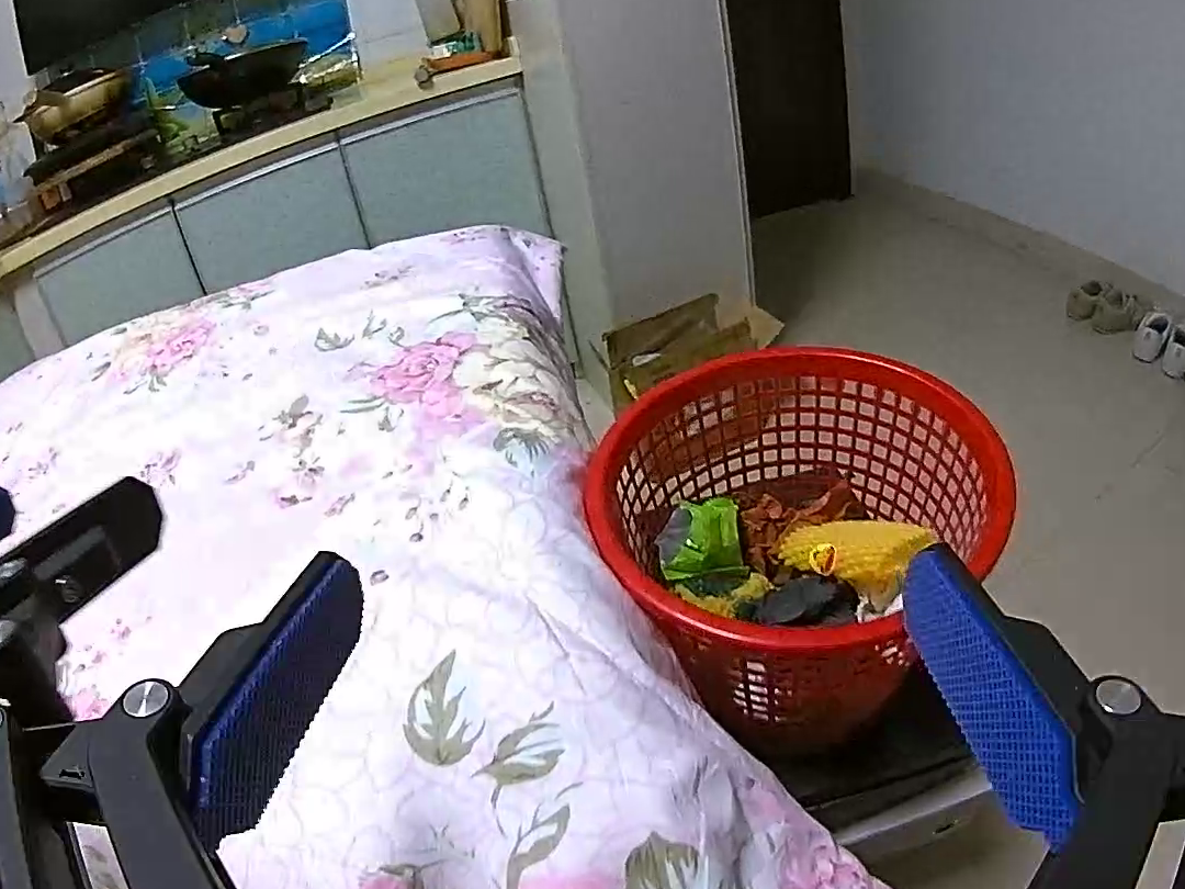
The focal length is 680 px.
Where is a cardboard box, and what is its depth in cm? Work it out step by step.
Position in the image: (647, 350)
Edge pixels: (609, 373), (758, 307)
Span in the image = √((758 - 609)² + (373 - 307)²) = 163 px
Real span ≈ 32.7 cm
Distance = focal length × real span / span in the image = 680 × 32.7 / 163 = 136.4 cm
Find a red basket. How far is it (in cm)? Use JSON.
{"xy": [915, 449], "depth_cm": 36.5}
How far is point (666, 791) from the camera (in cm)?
17.8
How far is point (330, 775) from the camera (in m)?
0.185
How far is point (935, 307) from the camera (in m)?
1.682
